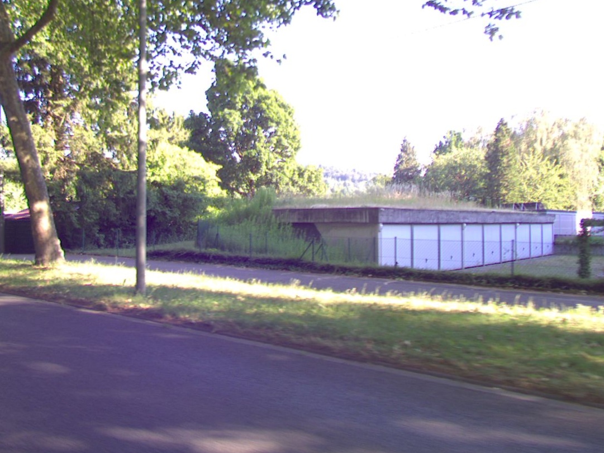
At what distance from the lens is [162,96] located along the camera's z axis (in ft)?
93.8

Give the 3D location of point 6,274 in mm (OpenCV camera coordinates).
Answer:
(-6947, 1100, 12645)

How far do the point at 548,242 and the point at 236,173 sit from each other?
87.9ft

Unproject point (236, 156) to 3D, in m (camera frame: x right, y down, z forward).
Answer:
(-6.09, -6.24, 50.84)

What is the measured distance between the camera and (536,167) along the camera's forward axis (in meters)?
69.8

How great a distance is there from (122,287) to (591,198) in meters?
77.8

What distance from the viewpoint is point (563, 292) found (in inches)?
501

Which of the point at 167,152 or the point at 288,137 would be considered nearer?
the point at 167,152

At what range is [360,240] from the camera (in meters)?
21.7

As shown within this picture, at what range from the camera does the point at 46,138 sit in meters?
24.4

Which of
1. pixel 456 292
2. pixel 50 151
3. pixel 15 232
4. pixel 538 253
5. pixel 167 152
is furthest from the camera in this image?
pixel 538 253

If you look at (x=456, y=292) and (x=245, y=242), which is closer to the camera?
(x=456, y=292)

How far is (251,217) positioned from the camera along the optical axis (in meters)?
25.9

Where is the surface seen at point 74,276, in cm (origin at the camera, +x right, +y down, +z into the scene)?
(-536, 115, 1277)

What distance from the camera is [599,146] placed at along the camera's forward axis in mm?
72685

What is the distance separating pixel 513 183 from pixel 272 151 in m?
28.9

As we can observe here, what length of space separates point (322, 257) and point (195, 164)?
1462 centimetres

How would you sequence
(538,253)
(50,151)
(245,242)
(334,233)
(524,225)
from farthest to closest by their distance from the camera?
(538,253), (524,225), (50,151), (334,233), (245,242)

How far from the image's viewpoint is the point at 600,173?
75355 millimetres

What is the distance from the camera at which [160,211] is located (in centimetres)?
2892

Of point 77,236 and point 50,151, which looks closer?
point 50,151

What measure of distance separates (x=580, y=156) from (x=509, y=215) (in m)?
43.8

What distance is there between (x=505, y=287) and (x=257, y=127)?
111ft
